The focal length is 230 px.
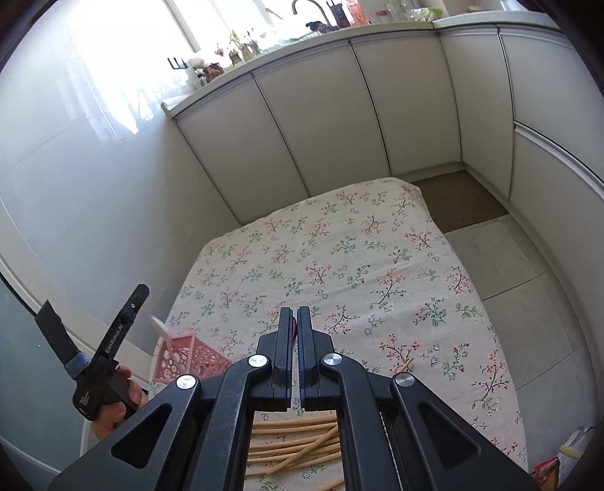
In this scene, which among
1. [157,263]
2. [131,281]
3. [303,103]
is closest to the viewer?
[131,281]

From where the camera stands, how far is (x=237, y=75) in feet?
2.223

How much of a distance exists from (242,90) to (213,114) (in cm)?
16.5

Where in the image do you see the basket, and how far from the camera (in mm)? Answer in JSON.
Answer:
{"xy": [189, 359], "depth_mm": 259}

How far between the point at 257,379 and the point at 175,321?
0.487m

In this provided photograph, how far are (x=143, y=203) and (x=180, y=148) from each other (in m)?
0.370

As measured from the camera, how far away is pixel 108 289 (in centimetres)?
44.6

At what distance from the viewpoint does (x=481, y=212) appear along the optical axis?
71.3cm

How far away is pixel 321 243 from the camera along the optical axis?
18.67 inches

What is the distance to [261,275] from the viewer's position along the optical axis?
1.586 feet

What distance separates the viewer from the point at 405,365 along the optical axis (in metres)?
0.248

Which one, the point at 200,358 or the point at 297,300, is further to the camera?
the point at 297,300

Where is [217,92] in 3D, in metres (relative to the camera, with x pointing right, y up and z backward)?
(-0.316, 0.661, -0.733)

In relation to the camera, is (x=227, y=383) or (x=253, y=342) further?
(x=253, y=342)

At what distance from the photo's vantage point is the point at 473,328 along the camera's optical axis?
23.0cm

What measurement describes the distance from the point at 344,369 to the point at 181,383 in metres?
0.056

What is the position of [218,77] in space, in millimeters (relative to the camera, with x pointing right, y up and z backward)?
(-302, 698, -679)

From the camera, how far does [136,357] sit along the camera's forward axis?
1.202 ft

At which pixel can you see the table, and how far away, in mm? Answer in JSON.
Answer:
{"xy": [340, 246], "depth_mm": 451}

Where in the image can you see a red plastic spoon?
(294, 325)
